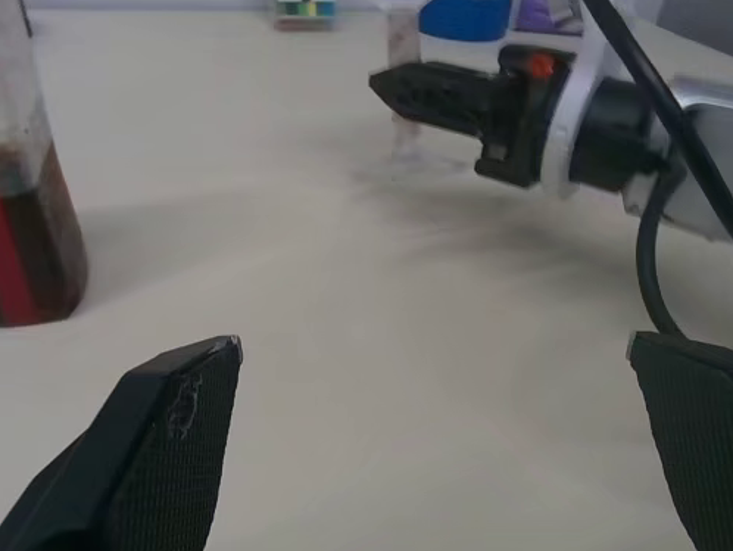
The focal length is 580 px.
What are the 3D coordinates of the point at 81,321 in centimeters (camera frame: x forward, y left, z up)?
(24.9, 12.0, -2.0)

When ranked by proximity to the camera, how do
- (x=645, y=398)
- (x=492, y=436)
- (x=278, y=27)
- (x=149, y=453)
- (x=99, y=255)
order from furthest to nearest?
(x=278, y=27), (x=99, y=255), (x=492, y=436), (x=645, y=398), (x=149, y=453)

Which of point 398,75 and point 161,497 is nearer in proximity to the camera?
point 161,497

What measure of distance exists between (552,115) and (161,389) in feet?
0.707

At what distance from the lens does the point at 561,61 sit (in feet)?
0.810

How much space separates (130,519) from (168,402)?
0.049ft

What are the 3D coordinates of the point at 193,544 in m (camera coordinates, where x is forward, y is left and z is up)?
(0.079, 0.024, -0.037)

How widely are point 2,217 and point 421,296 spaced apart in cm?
17.1

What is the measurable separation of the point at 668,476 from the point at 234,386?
0.239ft

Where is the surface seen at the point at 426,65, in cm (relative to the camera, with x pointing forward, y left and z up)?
(28.5, -2.9, 10.2)

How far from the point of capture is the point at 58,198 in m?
0.246

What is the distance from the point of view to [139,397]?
7.3 cm

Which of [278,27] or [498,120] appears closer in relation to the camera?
[498,120]

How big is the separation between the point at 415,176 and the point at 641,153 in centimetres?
16.5

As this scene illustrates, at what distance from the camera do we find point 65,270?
246 mm

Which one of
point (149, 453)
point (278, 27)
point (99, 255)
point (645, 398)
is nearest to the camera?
point (149, 453)

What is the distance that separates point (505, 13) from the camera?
665mm

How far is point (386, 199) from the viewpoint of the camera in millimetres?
350

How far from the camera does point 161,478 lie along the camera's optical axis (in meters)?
0.069

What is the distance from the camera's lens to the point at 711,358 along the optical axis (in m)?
0.080

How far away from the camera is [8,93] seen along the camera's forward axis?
204mm

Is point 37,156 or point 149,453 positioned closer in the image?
point 149,453
